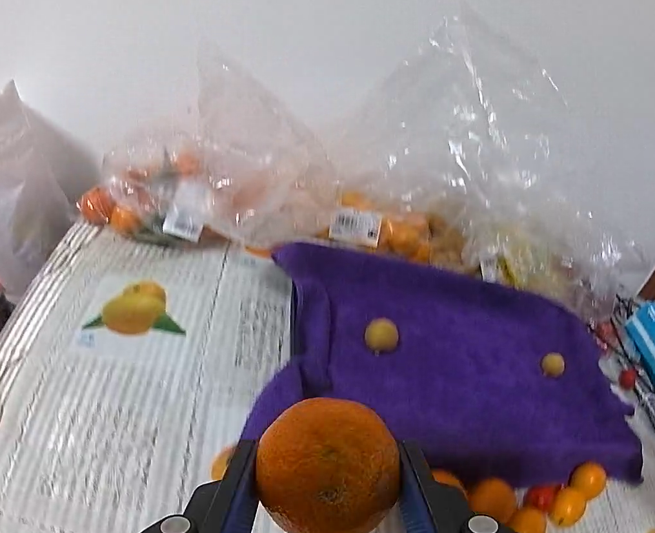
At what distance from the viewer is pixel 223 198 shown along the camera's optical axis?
34.9 cm

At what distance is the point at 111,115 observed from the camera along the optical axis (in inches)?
17.62

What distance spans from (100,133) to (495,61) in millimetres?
475

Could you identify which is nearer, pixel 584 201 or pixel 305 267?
pixel 305 267

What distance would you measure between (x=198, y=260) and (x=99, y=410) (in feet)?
0.587

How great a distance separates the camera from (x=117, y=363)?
25.8 cm

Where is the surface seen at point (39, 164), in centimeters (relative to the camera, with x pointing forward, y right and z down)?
(37.9, -34.2, -14.4)

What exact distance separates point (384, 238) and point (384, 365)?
0.165m

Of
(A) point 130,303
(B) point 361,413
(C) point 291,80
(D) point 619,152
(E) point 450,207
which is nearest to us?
(B) point 361,413

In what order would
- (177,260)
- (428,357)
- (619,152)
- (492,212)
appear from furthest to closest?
(619,152), (177,260), (428,357), (492,212)

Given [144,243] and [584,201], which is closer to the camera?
[144,243]

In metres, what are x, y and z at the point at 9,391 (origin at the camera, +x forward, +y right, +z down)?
(0.209, -0.232, 0.075)

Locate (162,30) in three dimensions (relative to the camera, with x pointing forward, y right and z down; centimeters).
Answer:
(39.1, -19.3, -29.8)

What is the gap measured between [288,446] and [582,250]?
1.074 feet

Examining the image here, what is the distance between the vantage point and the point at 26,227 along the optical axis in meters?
0.377

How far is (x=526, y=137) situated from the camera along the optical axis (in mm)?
342

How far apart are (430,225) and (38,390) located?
40.6 centimetres

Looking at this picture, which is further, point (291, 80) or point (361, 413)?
point (291, 80)

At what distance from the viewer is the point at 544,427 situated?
0.981 feet

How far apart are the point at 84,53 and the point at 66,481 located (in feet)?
1.598

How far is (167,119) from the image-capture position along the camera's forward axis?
0.461 meters

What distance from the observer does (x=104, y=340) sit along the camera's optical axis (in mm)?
270

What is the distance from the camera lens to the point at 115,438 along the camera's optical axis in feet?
0.691
